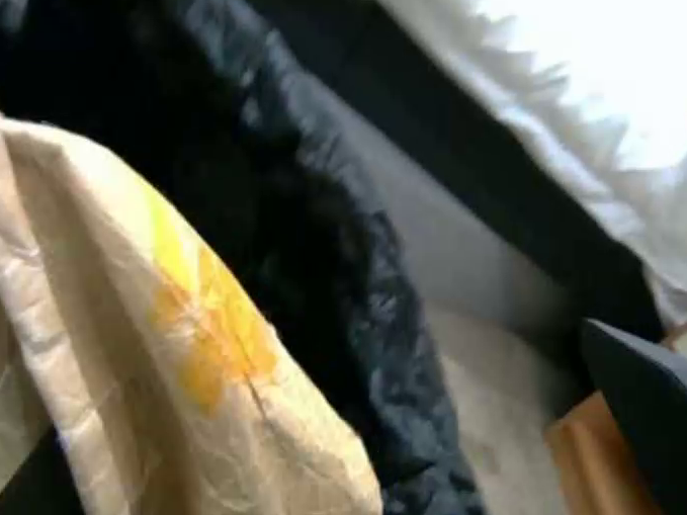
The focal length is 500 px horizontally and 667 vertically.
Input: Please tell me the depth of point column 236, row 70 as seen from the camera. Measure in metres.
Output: 0.169 m.
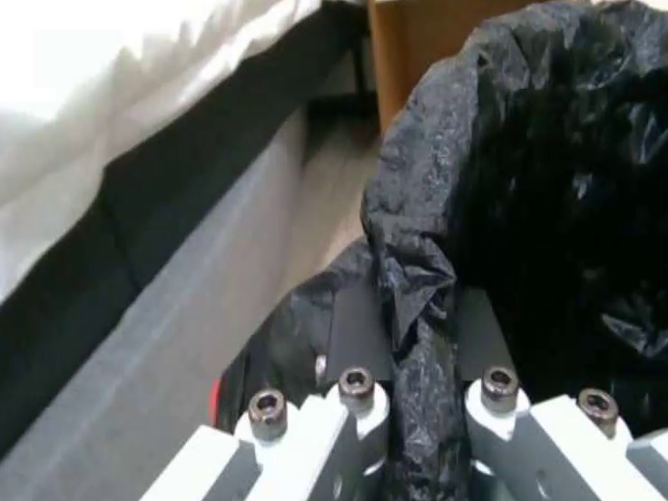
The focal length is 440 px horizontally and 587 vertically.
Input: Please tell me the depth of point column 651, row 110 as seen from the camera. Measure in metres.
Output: 0.159 m.
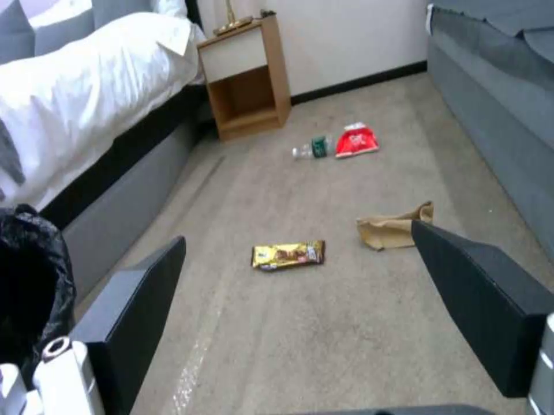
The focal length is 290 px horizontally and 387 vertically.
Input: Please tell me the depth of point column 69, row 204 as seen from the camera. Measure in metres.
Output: 0.883 m.
